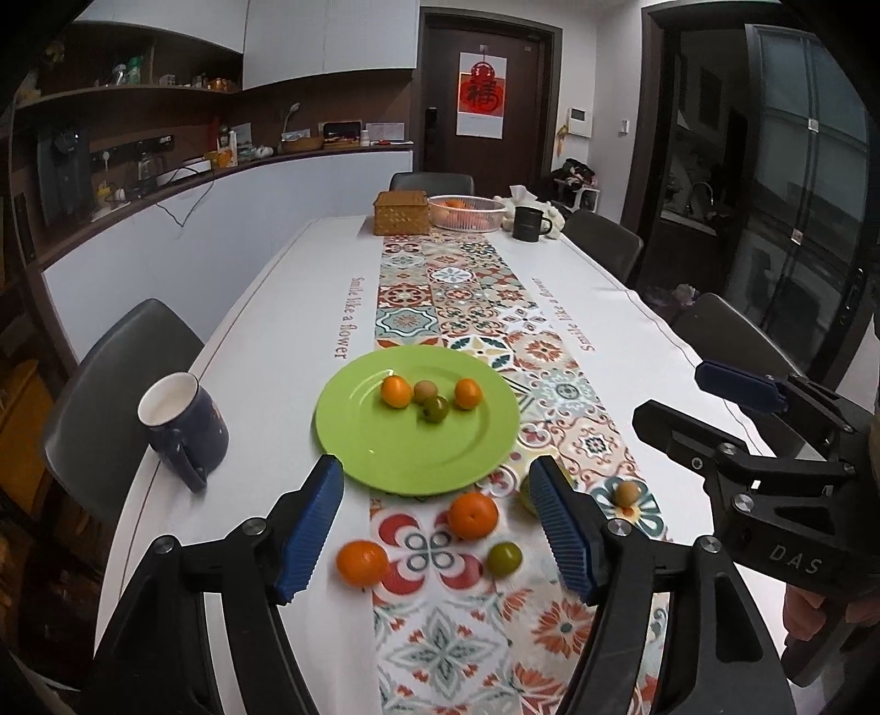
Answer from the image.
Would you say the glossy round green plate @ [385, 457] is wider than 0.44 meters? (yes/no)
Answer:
No.
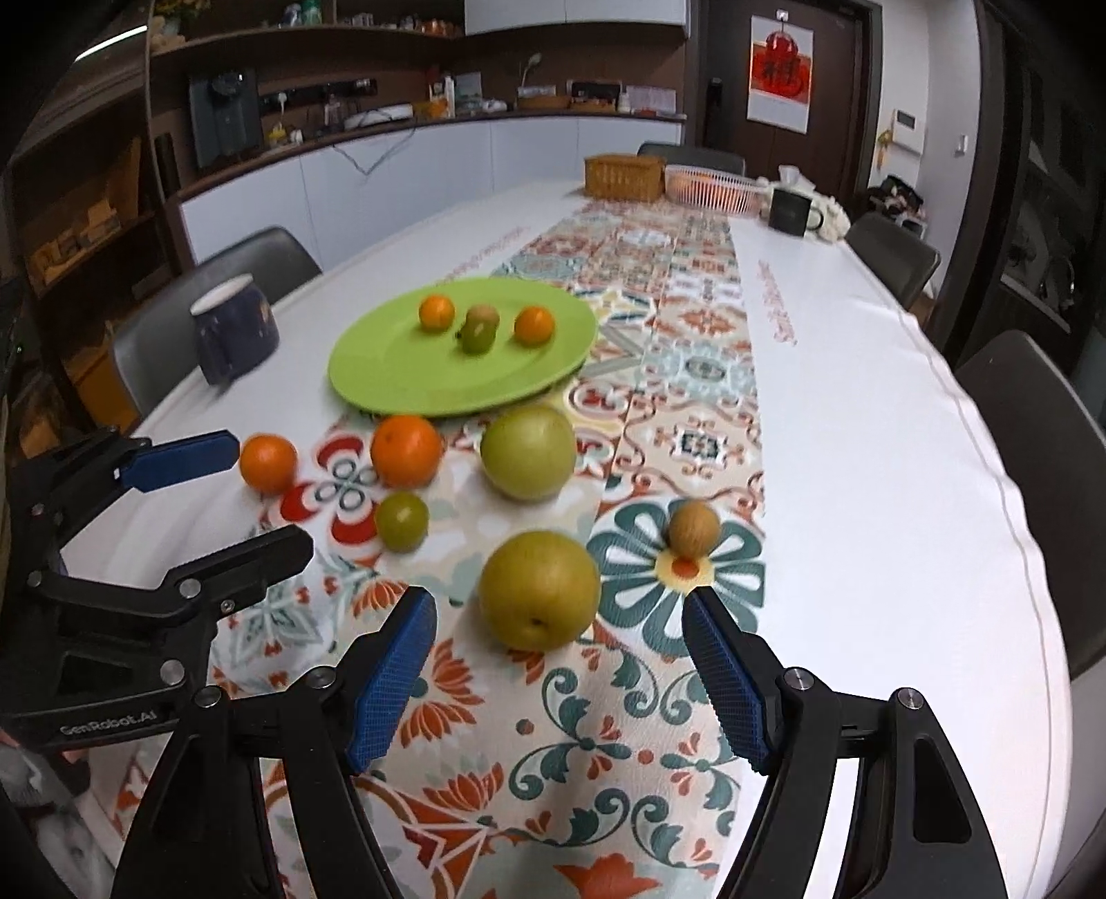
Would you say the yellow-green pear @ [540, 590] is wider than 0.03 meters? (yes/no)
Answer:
Yes.
